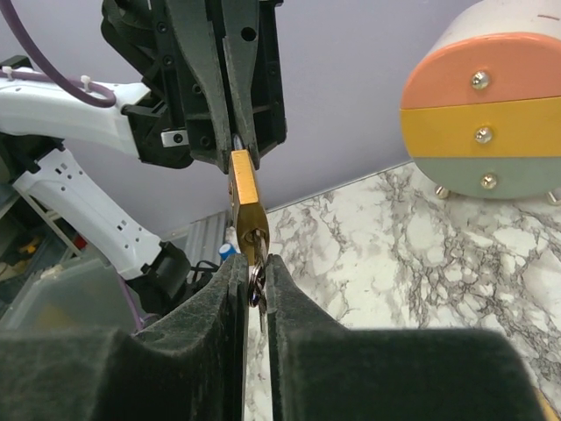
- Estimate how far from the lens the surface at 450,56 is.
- 46.7 cm
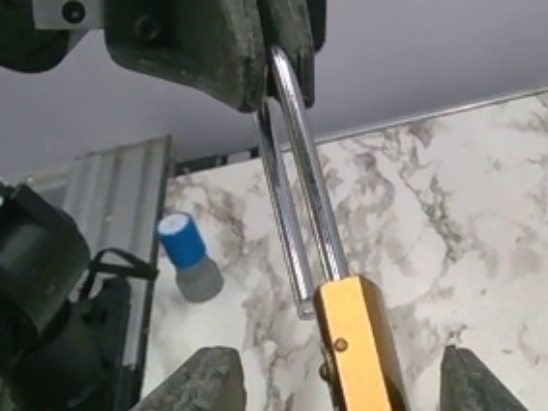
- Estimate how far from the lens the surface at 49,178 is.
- 81.3 cm
